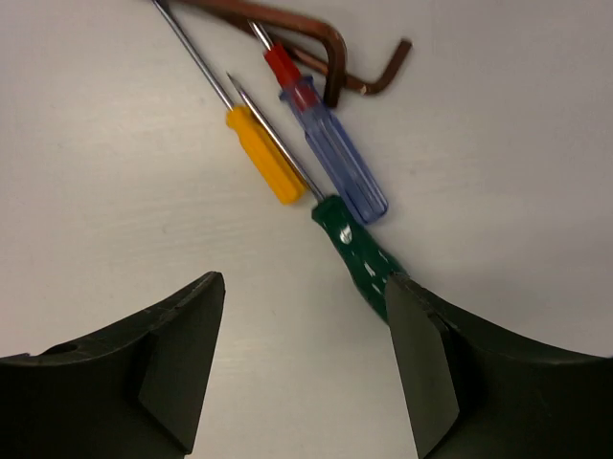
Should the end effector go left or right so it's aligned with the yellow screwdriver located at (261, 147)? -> left
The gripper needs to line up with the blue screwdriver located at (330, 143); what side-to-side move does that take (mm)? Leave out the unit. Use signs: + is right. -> 16
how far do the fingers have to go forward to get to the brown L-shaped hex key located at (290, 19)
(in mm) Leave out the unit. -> 156
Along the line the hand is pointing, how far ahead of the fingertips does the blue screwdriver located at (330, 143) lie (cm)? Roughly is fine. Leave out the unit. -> 11
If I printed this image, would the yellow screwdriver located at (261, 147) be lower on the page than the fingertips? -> no
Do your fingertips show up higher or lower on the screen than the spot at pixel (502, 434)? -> higher
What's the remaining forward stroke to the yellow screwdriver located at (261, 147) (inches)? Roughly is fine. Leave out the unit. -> 4
